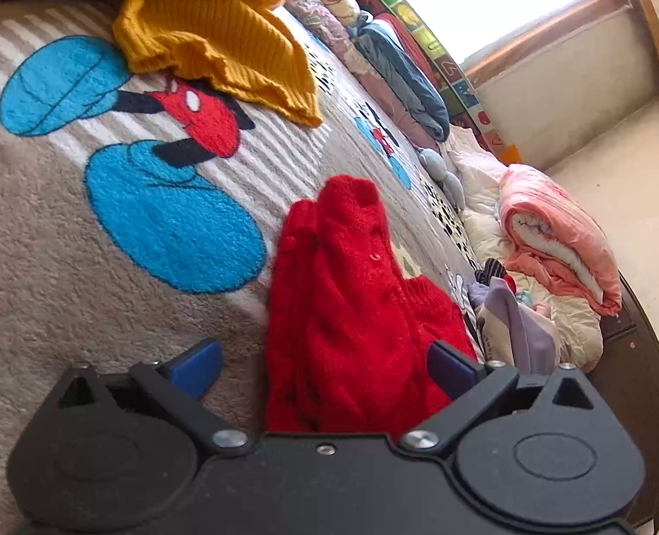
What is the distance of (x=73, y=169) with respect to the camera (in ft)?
0.363

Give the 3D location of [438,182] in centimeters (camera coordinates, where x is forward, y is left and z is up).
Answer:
(107.5, -38.3, 29.8)

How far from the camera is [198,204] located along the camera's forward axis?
16.9cm

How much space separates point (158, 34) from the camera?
188 millimetres

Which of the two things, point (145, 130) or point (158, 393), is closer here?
point (158, 393)

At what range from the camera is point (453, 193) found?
1078 millimetres

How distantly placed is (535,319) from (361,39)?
1.046 metres

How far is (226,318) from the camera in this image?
15.1 centimetres

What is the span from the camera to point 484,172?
122.7 centimetres

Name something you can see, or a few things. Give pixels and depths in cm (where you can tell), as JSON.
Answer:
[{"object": "yellow knit sweater", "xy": [220, 44]}, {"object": "rolled pink quilt", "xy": [555, 236], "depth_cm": 84.8}, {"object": "cartoon-print blanket", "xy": [63, 258], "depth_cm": 9.5}, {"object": "red knit sweater", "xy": [346, 301]}]

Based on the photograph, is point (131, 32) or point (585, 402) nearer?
point (585, 402)

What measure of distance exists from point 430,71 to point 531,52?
64.9 cm

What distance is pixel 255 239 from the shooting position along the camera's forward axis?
194 millimetres

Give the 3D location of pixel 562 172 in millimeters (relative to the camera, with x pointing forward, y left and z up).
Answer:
(1574, -1455, 595)

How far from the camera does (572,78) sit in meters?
1.242

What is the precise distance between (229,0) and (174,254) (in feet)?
0.887

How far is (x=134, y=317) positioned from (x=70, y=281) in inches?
1.19

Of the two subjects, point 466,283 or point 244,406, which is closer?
point 244,406
